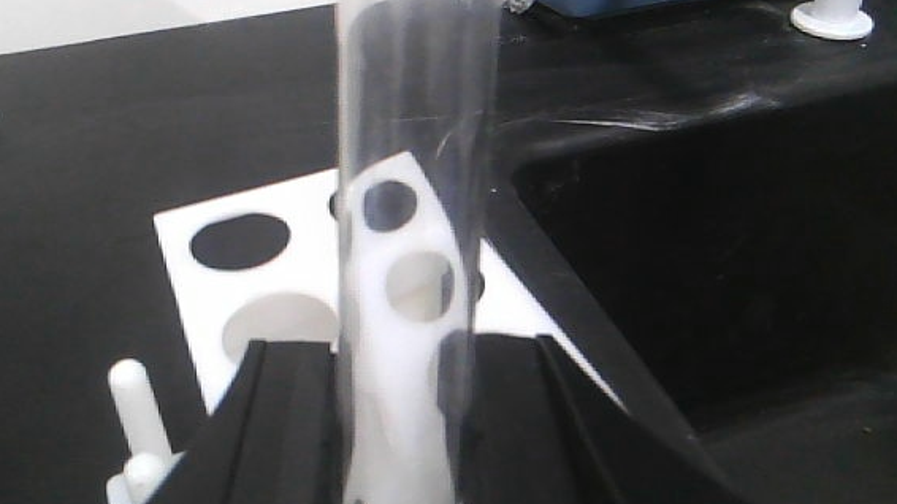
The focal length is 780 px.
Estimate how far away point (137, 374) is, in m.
0.184
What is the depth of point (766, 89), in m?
0.429
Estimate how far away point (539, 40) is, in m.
0.480
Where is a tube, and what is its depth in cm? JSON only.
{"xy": [419, 8], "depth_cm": 8.6}
